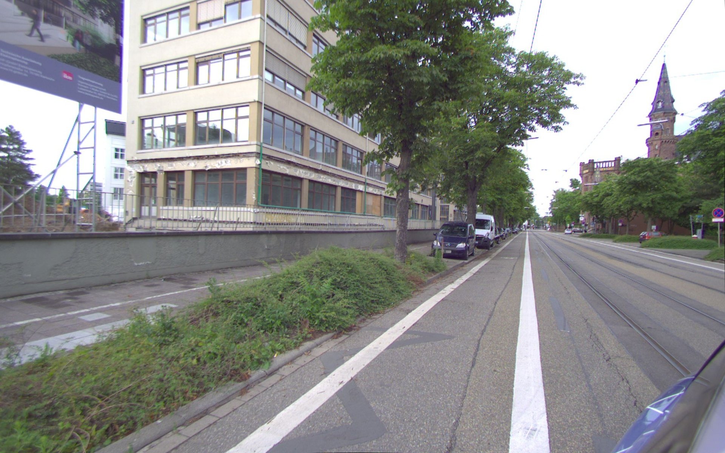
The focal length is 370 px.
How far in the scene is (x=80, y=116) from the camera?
7675mm

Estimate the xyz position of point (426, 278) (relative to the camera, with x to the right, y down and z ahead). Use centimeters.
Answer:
(189, 146, 1020)

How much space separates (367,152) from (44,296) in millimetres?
8045

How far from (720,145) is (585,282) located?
77.1 ft

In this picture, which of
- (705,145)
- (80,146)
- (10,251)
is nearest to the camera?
(10,251)

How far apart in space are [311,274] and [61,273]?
434cm

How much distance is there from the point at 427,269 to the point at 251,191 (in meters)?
16.6

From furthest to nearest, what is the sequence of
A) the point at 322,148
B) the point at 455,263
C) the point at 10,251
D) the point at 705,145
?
the point at 322,148 > the point at 705,145 > the point at 455,263 > the point at 10,251

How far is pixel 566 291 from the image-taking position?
8.59 meters

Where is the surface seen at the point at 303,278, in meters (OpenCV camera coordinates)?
(-0.89, 0.88, 6.11)

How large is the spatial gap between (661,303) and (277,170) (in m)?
23.0

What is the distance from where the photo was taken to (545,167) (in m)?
27.8

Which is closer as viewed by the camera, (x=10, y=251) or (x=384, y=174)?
(x=10, y=251)

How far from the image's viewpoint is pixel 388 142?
11.1m

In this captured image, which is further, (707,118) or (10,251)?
(707,118)

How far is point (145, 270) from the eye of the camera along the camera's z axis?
26.0ft

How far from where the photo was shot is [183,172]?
27.4 meters

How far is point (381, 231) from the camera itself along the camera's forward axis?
67.1 ft

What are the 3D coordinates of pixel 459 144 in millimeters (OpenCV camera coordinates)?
(5298, -3892, 19441)

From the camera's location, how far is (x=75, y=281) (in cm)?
669

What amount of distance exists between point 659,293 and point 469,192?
1491cm

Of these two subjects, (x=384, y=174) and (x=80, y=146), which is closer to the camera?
(x=80, y=146)

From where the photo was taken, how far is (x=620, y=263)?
16.4 metres
